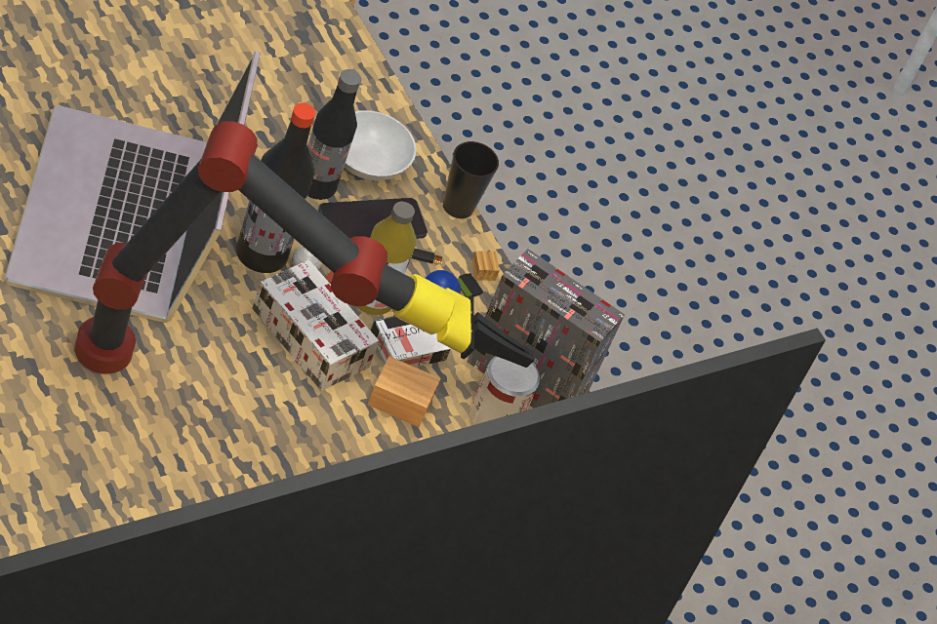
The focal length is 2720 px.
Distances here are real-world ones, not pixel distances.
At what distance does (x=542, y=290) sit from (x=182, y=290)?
0.489m

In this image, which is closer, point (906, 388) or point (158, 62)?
point (158, 62)

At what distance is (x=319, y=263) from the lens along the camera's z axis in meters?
3.850

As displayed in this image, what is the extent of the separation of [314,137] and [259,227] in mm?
180

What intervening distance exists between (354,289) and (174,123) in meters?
0.699

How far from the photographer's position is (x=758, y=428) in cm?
347.1

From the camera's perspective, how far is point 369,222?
12.962 feet

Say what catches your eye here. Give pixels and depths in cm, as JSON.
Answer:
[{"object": "box", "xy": [407, 342], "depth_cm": 380.2}, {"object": "bowl", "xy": [380, 147], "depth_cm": 405.4}]

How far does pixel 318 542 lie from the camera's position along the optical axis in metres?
3.140

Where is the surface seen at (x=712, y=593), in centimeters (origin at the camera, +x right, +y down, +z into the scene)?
(40.4, 46.7, 451.2)

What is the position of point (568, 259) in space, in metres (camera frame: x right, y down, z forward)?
(0.180, -0.094, 4.898)

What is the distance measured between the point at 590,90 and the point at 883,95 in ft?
2.037

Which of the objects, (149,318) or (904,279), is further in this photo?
(904,279)

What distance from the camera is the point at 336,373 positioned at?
3.736 metres

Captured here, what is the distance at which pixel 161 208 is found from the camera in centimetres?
344.9

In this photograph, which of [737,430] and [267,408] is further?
[267,408]

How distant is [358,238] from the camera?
342.4cm

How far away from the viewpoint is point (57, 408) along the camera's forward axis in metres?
3.619
